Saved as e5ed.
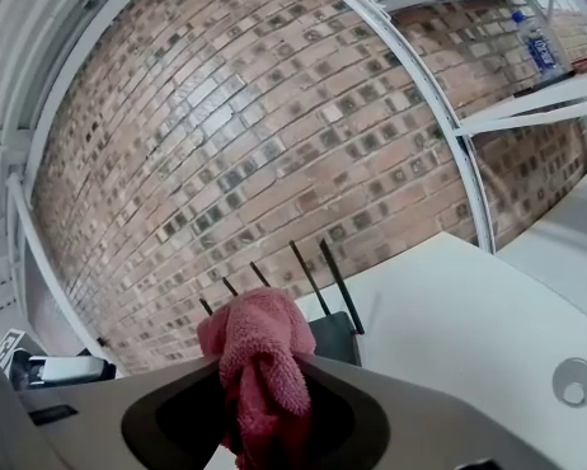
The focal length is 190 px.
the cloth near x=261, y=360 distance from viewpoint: 2.9in.
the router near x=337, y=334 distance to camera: 13.6in.
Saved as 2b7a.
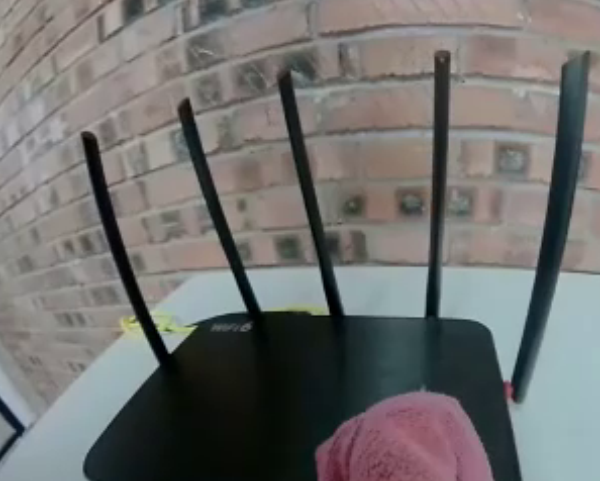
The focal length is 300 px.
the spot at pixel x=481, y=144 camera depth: 13.8in.
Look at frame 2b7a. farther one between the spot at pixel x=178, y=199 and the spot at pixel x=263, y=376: The spot at pixel x=178, y=199.
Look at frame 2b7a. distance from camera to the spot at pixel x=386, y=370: 6.8in.
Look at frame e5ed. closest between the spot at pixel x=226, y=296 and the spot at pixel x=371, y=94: The spot at pixel x=371, y=94.
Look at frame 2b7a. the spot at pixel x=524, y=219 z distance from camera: 13.7in.
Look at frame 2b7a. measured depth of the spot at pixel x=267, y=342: 9.2in.
